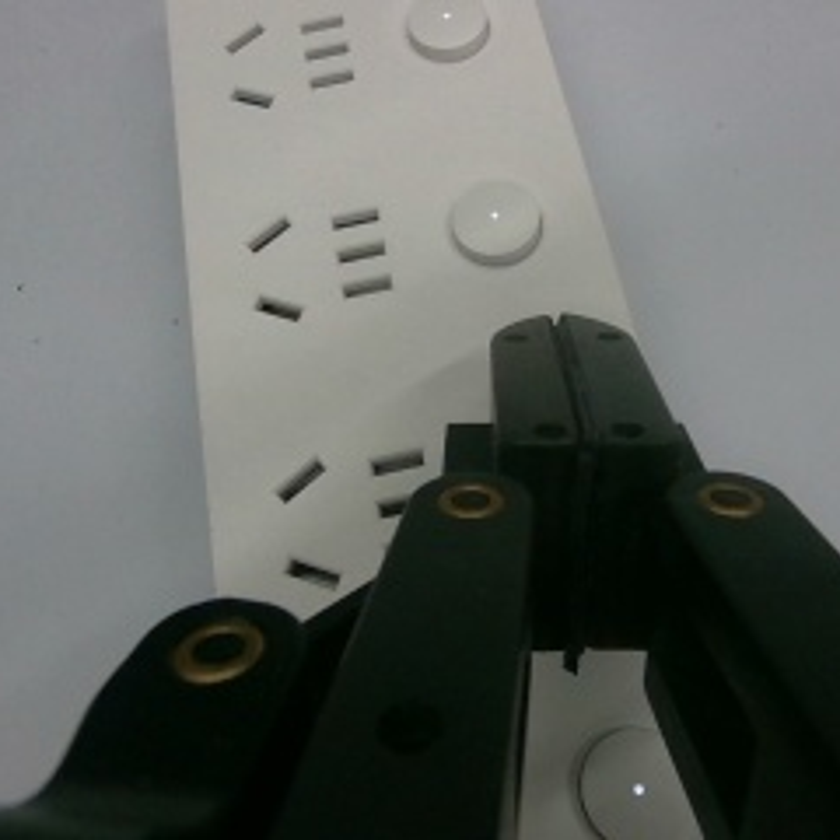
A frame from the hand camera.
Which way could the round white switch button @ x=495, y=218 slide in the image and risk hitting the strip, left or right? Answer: left
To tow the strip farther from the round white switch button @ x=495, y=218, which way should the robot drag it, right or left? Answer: left
